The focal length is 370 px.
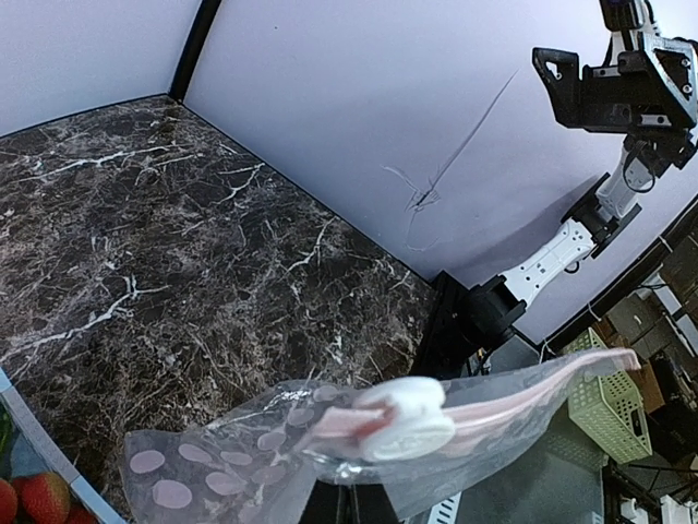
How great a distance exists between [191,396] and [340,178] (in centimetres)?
52.3

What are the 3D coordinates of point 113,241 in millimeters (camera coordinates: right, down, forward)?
(-277, -26, 402)

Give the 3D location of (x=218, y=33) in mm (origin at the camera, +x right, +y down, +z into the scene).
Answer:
(-262, -495, 675)

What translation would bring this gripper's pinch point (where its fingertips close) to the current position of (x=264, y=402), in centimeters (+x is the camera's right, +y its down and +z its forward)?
(-8.1, 9.0, 27.3)

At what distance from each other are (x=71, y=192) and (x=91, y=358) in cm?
25.0

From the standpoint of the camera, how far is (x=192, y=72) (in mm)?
741

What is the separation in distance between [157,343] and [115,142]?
375 millimetres

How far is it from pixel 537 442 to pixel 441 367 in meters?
0.235

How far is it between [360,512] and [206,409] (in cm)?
31.5

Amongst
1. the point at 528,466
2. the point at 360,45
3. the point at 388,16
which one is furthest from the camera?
the point at 360,45

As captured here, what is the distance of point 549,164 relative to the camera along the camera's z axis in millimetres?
567

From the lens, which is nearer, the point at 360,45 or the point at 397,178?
the point at 360,45

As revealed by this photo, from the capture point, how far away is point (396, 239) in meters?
0.752

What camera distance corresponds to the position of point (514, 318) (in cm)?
45.7

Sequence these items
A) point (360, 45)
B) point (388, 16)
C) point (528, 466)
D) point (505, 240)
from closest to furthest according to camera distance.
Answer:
point (528, 466) < point (388, 16) < point (360, 45) < point (505, 240)

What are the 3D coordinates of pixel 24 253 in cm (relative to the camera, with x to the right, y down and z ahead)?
(-35.7, -1.0, 31.9)

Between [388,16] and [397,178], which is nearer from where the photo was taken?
[388,16]

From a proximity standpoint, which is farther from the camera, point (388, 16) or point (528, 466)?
point (388, 16)

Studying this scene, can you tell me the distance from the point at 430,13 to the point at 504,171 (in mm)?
307

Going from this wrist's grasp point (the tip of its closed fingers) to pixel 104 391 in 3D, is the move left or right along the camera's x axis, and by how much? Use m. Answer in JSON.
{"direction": "left", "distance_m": 0.222}

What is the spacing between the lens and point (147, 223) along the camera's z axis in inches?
17.74

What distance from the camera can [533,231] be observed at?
24.89 inches

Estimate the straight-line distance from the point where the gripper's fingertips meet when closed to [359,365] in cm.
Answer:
38.4

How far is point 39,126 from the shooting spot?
449 mm

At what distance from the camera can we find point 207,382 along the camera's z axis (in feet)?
1.153

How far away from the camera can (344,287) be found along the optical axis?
559 millimetres

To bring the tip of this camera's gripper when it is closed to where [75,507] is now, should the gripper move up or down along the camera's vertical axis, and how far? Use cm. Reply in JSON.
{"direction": "down", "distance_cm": 11.4}
